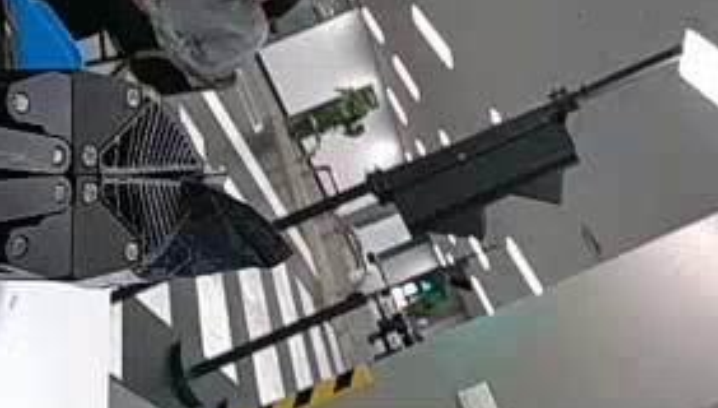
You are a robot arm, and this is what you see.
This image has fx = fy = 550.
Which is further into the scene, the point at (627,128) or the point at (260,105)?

The point at (260,105), I'd say.

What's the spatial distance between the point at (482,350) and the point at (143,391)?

About 1.36 meters apart.

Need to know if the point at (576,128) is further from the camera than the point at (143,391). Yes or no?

yes

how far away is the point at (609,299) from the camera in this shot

2.32 meters, roughly.

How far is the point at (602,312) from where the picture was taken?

Around 2.30 meters.

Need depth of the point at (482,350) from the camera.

Approximately 2.35 meters.

